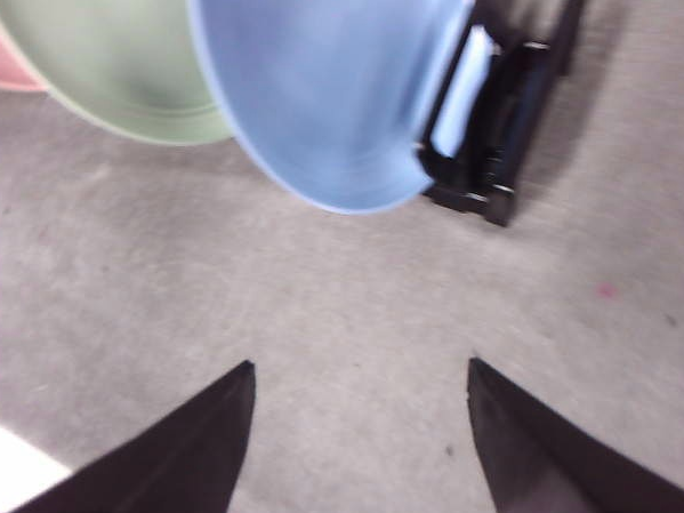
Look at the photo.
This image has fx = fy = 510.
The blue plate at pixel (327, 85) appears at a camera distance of 28.0 centimeters.
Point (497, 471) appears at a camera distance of 10.0 centimeters.
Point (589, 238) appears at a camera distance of 31.2 centimeters.
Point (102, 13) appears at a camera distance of 30.8 centimeters.
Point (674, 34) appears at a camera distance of 31.5 centimeters.
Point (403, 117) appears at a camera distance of 31.9 centimeters.
